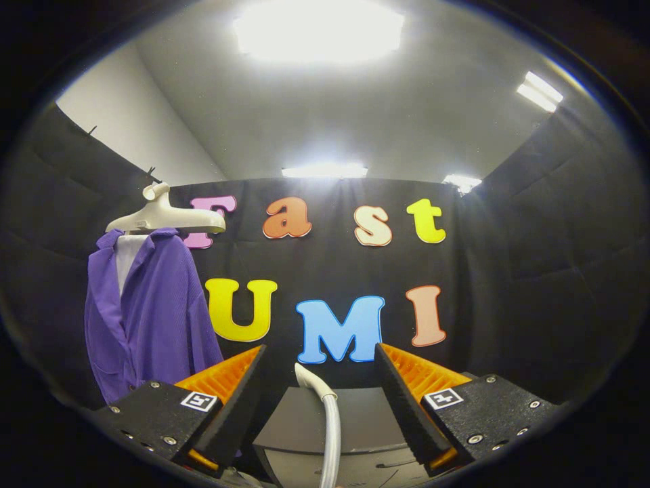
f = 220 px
Estimate the true distance between the point at (191, 177) and the purple shirt at (152, 312). Measure in centimetres. 260.2
What distance separates the point at (439, 300) from the point at (445, 353) (centimetres)? 26.4
How much distance lies between the point at (458, 138) and the point at (245, 331), point to point (centimetres)? 297.4
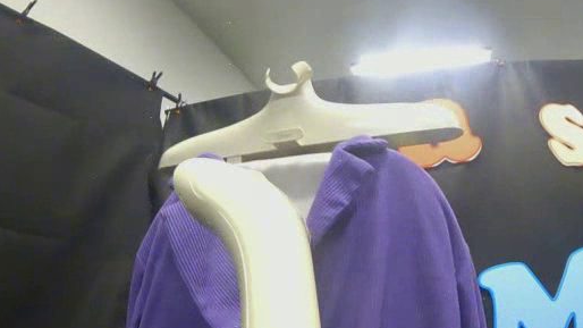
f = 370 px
Estimate the true distance between the shirt at (395, 280) and the steamer at (276, 326). Measure in centimetres. 20.5
What distance separates the point at (52, 168) from the point at (374, 149) (centimetres)? 80.1
How much distance lies between the point at (175, 125) and the point at (102, 255), point to point (centimetres)? 59.9
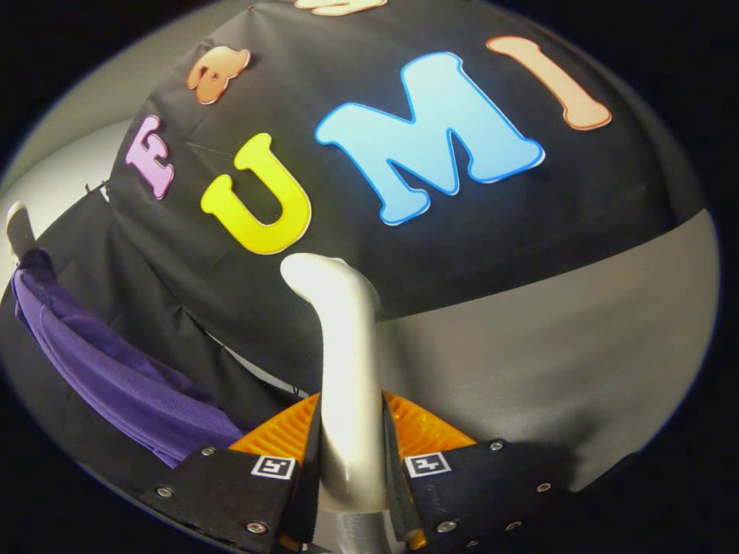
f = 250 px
Estimate the true distance between the pale garment steamer at (345, 369) and the point at (484, 421). Measure in centimetres. 11.5
What distance separates the point at (482, 355) from the point at (411, 165) (centimetres)? 38.2
How much distance lies between the point at (545, 385) and the point at (197, 307), point to point (centimetres)? 102.3
